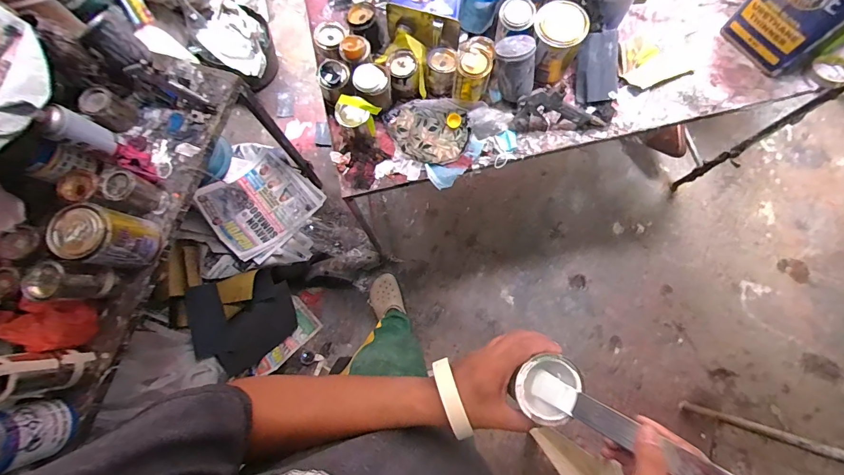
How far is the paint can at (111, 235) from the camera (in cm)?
71.4
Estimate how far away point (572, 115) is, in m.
0.787
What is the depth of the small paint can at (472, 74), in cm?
78.9
